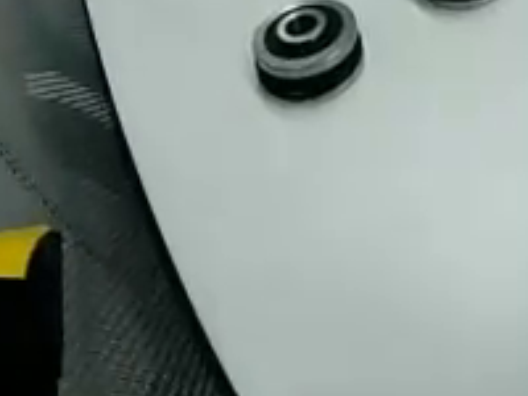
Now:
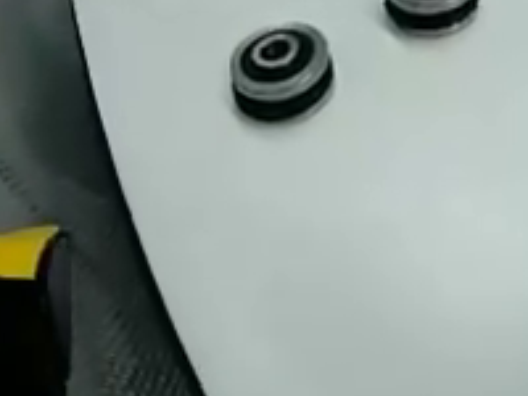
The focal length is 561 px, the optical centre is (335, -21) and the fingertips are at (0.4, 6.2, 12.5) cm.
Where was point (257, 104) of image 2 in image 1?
[281, 82]
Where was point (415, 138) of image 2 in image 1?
[450, 113]
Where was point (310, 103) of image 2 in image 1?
[338, 81]
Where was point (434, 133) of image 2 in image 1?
[469, 107]
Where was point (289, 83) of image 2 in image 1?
[315, 59]
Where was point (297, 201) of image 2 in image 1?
[327, 183]
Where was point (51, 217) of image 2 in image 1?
[51, 214]
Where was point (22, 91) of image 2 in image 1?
[29, 82]
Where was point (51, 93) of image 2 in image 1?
[60, 85]
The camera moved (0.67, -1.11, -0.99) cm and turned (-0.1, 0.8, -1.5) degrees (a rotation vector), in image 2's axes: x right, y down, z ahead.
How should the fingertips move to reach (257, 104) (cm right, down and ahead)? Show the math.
In image 1: (281, 82)
Lens distortion: too large to triangulate
Depth by eye ~ 21.8 cm
Right of the camera = (x - centre x) * depth / focal length = (257 - 335) * 21.8 / 561 = -3.0 cm
Down from the camera = (y - centre y) * depth / focal length = (104 - (-21)) * 21.8 / 561 = 4.9 cm
Offset = (right, down, depth) - fingertips = (-3.0, 4.9, 21.8) - (0.4, 6.2, 12.5) = (-3.4, -1.3, 9.3) cm
Between the fingers? no
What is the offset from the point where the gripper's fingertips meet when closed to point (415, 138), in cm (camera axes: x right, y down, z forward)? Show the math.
In image 1: (450, 113)
Lens distortion: small
Corrected for the turn = (450, 113) rotated by (0.1, -0.8, 1.5) degrees = (438, 114)
Parallax in y = 114 - 138 = -24 px
Pixels from centre = 114 - (-21) = 135 px
Depth = (focal length * move down - pixels from centre * move ahead) / parallax = (561 * (-1.11) - 135 * (-0.99)) / (-24) = (-622.71 - (-133.65)) / (-24) = -489.06 / (-24) = 20.4 cm
Right of the camera ~ 3.0 cm
Down from the camera ~ 6.0 cm
Offset = (right, down, depth) - fingertips = (3.0, 6.0, 20.4) - (0.4, 6.2, 12.5) = (2.6, -0.2, 7.9) cm
Between the fingers? no
